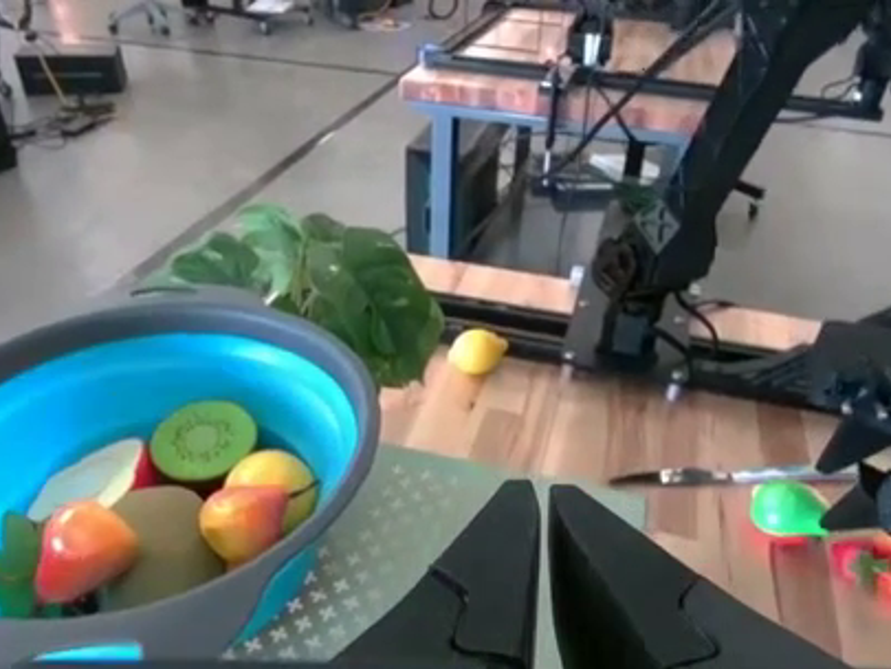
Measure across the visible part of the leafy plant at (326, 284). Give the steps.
True size ≈ 15.9 cm
Endpoints: (212, 233), (439, 334)
Apparent size = √((439 - 212)² + (334 - 233)²) = 248 px
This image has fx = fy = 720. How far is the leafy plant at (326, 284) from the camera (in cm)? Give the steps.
Depth = focal length × true size / apparent size = 720 × 15.9 / 248 = 46.2 cm
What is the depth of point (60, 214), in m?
2.945
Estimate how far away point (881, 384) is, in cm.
40.2
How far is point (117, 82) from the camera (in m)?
4.200
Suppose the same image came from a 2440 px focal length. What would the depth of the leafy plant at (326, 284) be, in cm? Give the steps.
Depth = focal length × true size / apparent size = 2440 × 15.9 / 248 = 156.4 cm
